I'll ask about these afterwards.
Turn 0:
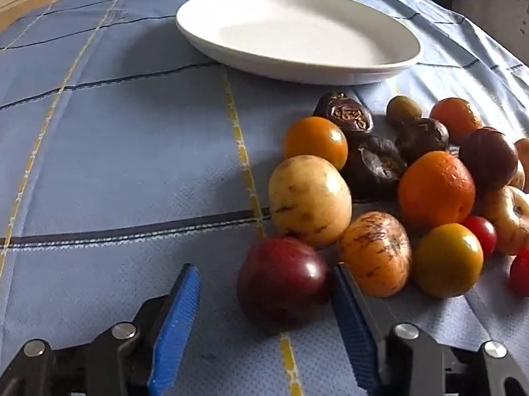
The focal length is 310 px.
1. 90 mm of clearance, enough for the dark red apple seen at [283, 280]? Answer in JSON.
{"answer": true}
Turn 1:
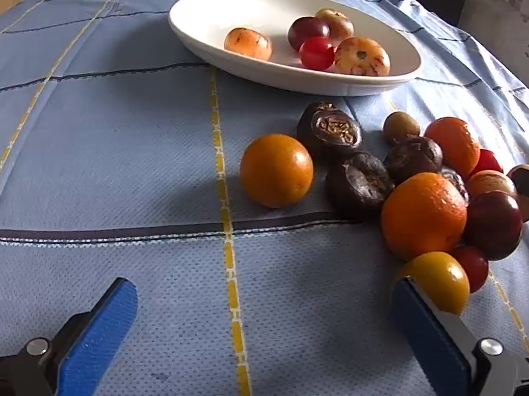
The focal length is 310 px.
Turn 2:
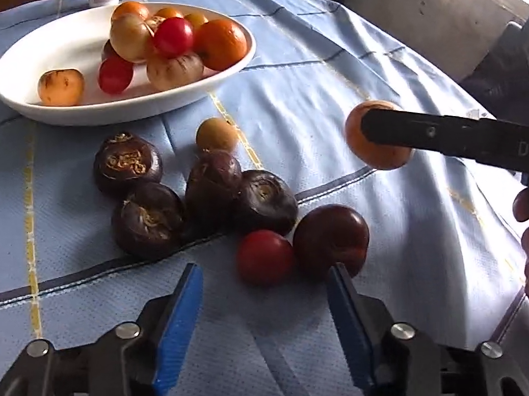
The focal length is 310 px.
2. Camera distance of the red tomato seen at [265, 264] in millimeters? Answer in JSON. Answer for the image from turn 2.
{"answer_mm": 146}
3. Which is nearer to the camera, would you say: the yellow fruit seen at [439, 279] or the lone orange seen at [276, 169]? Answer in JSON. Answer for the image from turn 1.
{"answer": "yellow fruit"}
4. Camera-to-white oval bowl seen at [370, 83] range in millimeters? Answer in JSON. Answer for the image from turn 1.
{"answer_mm": 205}
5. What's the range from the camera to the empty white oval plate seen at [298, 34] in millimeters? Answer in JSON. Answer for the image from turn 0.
{"answer_mm": 321}
